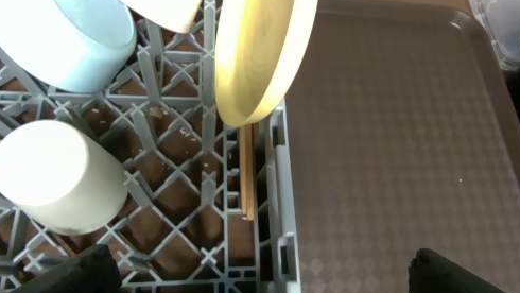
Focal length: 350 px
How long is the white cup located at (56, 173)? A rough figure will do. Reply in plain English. Tip to tip, the white cup located at (56, 173) measures about 99 mm.
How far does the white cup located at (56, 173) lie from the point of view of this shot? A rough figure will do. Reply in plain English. The white cup located at (56, 173) lies at roughly 218 mm from the camera.
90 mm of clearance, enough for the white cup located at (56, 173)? Yes
